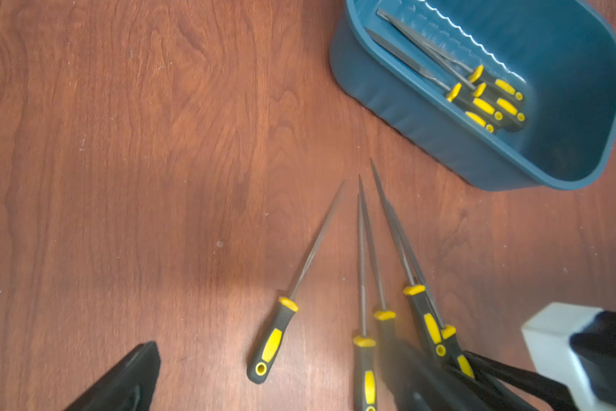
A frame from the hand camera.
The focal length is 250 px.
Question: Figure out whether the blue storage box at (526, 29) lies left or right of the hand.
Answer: right

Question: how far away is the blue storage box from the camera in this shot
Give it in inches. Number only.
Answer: 9.6

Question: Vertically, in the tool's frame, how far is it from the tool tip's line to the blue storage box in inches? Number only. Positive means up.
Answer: +4.9

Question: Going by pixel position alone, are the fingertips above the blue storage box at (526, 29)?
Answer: no

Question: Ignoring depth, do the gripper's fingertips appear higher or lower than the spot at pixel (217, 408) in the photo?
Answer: higher

